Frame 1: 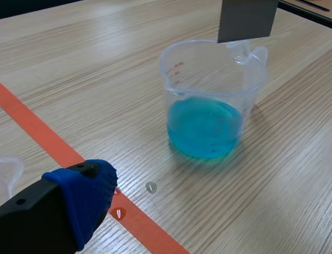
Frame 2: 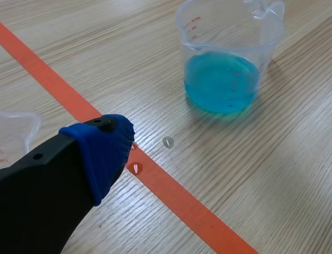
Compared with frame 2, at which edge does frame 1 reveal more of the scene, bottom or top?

Top.

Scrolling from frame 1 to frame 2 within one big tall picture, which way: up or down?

Down.

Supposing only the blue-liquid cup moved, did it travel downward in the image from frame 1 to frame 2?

No.

